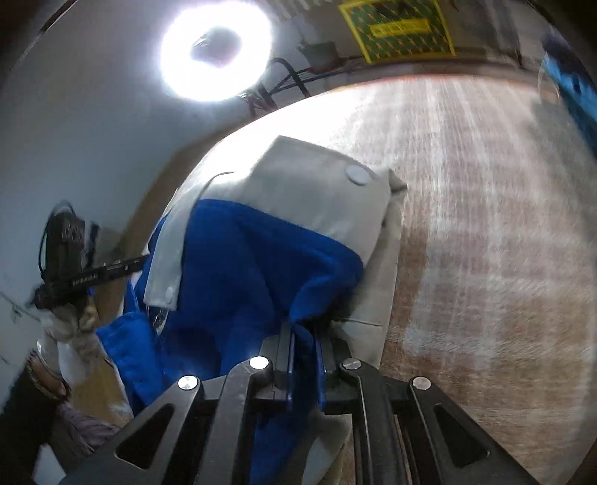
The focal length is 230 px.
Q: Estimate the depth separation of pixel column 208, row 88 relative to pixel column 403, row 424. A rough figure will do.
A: About 37 centimeters.
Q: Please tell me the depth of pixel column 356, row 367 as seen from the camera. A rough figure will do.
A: About 7 centimeters.
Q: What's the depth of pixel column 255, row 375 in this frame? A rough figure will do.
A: About 7 centimeters.
